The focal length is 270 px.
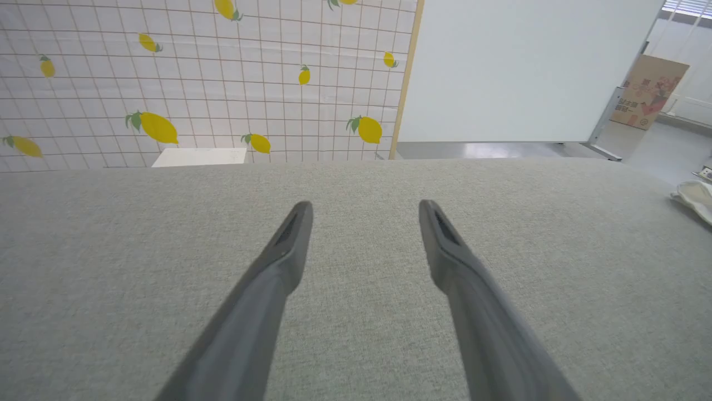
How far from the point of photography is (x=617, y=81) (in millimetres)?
1204

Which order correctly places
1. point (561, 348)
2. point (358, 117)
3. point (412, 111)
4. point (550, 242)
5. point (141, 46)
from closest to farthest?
point (561, 348) < point (550, 242) < point (141, 46) < point (358, 117) < point (412, 111)

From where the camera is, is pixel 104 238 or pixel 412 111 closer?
pixel 104 238

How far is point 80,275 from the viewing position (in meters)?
0.179

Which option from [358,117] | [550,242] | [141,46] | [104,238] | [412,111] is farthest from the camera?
[412,111]

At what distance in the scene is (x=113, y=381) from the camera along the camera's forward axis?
13.1cm

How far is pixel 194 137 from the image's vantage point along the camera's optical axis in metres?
0.771

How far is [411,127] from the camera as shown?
1.100 m

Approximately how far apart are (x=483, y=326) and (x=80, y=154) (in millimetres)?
1033

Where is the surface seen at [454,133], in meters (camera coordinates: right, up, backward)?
(0.430, 0.244, -1.169)

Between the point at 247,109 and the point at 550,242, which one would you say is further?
the point at 247,109

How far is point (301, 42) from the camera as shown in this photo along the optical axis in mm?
696

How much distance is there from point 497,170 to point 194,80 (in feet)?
2.385

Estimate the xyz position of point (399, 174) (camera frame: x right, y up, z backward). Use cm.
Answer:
(5.6, 2.1, -33.8)

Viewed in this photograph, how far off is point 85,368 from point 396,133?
0.867 meters

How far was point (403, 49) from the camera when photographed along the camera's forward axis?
0.761 meters

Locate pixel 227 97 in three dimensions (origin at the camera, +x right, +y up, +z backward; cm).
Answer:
(-34.2, 25.0, -73.1)

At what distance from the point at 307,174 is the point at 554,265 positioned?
256 millimetres

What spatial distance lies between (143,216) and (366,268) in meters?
0.198

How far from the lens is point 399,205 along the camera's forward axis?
0.913 ft

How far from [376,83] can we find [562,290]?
2.347 ft

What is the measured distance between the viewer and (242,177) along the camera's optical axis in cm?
30.4

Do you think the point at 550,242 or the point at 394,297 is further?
the point at 550,242
